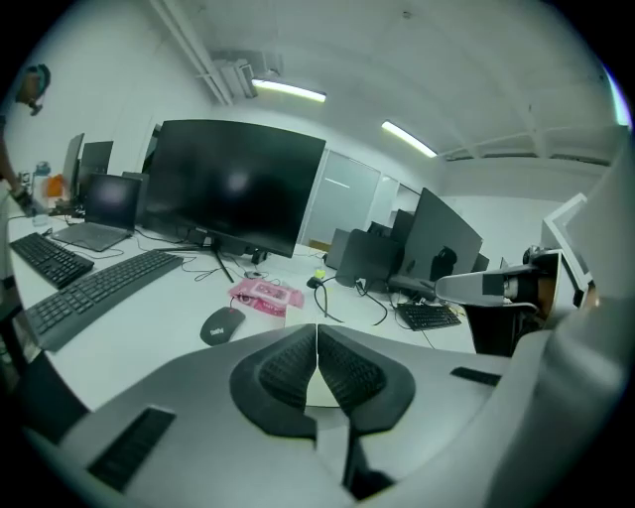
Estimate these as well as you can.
### What's the as-the-crow-flies distance from the spot at pixel [223, 332] to the spot at pixel [397, 270]? Report lengths in inches. No need to be exact.
21

### How far does the camera sit from the spot at pixel [427, 133]? Report lengths in inches. No need to be exact.
101

### Which of the spot at pixel [223, 332] and the spot at pixel [419, 230] is the camera farther from?
spot at pixel [419, 230]

### How much distance separates the camera from the spot at pixel [190, 155]? Report lengths in inches. No need to be exact.
14

### Which is closer: the spot at pixel [397, 270], the spot at pixel [374, 137]?
spot at pixel [397, 270]

